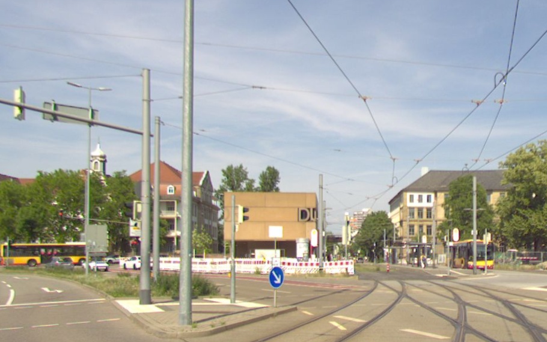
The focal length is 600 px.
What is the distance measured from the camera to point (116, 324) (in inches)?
614

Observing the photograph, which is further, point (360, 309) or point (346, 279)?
point (346, 279)

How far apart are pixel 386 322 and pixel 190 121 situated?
680cm

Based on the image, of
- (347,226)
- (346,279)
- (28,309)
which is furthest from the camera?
(347,226)

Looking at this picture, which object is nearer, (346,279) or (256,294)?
(256,294)

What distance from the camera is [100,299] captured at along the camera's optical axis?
24.8 metres

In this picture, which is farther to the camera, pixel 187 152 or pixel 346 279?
pixel 346 279

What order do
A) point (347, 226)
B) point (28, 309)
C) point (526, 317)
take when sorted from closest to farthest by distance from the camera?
1. point (526, 317)
2. point (28, 309)
3. point (347, 226)

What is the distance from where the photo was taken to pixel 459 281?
133ft

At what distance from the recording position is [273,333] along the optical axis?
13017 millimetres

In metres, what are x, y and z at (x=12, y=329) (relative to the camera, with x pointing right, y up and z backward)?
(-6.25, -3.80, -15.59)

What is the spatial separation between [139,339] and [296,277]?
101ft

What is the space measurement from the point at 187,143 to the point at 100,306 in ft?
37.4

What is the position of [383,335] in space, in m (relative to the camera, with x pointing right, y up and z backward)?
(2.28, -3.34, -12.13)

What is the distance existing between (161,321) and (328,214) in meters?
29.1

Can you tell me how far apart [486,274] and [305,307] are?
27.8 meters

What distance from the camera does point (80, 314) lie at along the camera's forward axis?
19290 mm

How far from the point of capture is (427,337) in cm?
1150

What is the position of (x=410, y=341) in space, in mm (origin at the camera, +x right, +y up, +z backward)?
(2611, -3180, -11049)

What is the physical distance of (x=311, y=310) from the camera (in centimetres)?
1941

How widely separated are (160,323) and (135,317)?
302 centimetres

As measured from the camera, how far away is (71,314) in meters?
19.2

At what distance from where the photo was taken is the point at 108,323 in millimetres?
15991
